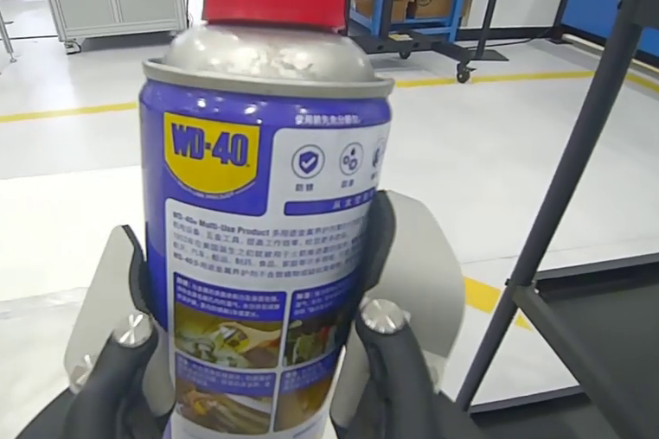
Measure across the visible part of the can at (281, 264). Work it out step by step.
Real size ≈ 5.1 cm
Endpoints: (147, 256), (357, 269)
Size in pixels = √((357 − 147)² + (269 − 256)²) = 210 px
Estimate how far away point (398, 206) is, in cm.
10.3
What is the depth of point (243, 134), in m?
0.078
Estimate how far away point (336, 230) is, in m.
0.092
